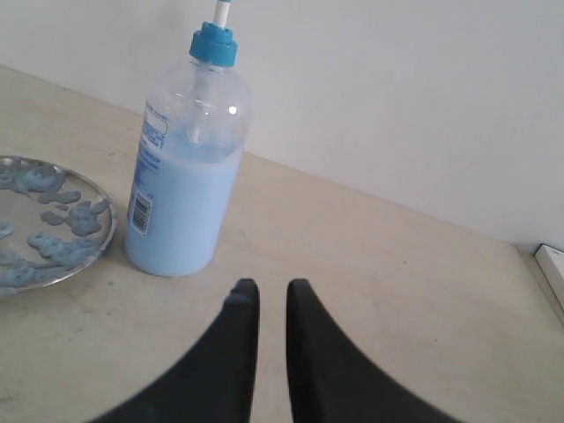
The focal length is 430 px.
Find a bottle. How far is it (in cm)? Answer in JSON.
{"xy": [196, 119], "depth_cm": 32.9}
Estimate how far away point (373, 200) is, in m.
0.672
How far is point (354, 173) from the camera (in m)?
0.667
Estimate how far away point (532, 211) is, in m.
0.660
